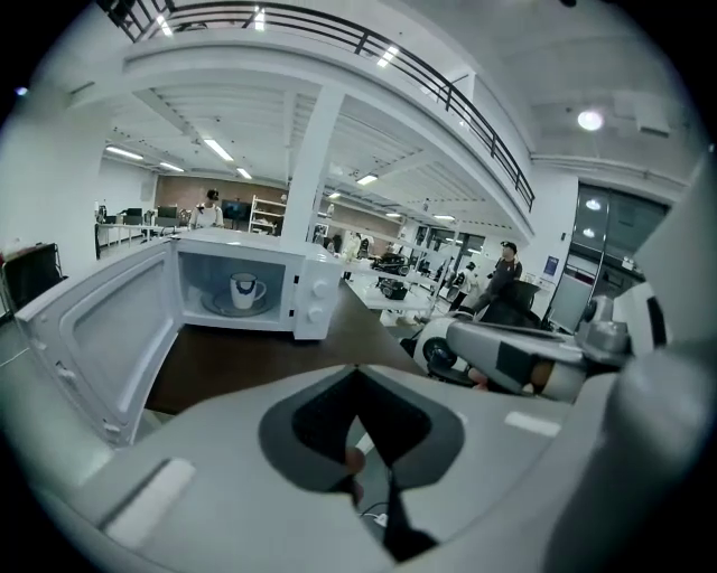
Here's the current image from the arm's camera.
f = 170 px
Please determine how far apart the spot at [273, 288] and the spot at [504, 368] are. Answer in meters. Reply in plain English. Between the spot at [273, 288] and the spot at [504, 368], the distance is 0.546m.
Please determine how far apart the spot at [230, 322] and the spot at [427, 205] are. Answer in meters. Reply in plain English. Between the spot at [230, 322] and the spot at [427, 205], the distance is 2.179m.
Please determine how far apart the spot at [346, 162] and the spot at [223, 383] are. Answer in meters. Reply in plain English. Between the spot at [346, 162] and the spot at [223, 383], the distance is 3.857m.
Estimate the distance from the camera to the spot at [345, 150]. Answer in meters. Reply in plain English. The spot at [345, 150] is at a depth of 2.451m.
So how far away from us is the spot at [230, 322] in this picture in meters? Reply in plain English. In this image, the depth of the spot at [230, 322] is roughly 0.372m.
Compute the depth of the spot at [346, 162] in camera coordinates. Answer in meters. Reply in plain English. The distance from the camera to the spot at [346, 162] is 2.975m.
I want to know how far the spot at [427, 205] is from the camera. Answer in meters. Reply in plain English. The camera is separated from the spot at [427, 205] by 1.840m.
